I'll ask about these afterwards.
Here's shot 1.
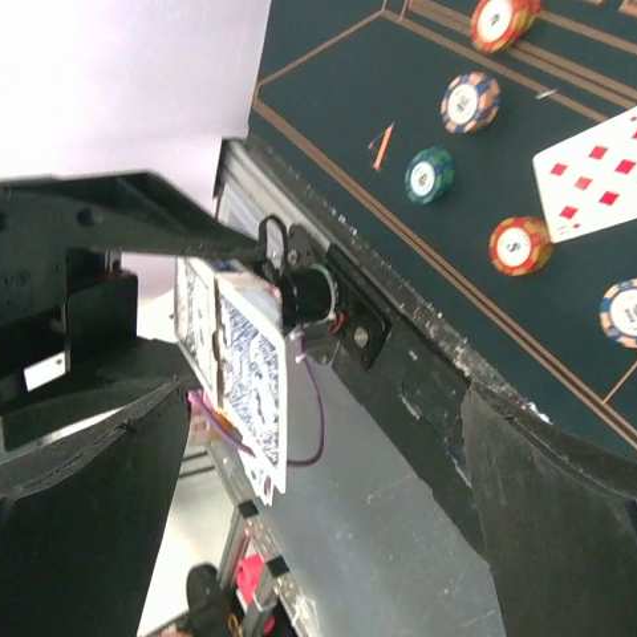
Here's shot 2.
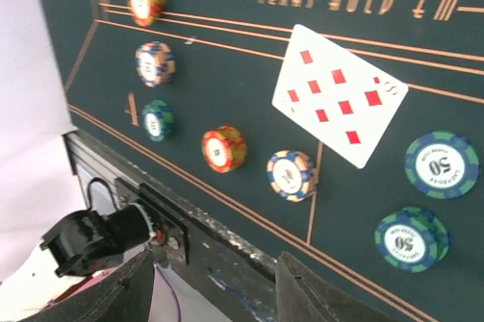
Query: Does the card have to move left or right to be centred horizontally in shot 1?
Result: Left.
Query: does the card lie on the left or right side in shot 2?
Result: Right.
